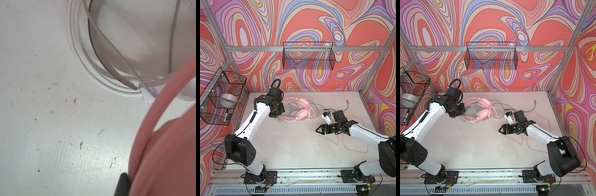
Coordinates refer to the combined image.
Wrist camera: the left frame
Please compute the straight-line distance between pixel (152,28) and pixel (36,99). [mm]
193 millimeters
Please report the distance between the lens and pixel (134,4). [mm]
255 millimeters
what is distance of pixel (79,142) to the camera
[mm]
298 millimeters
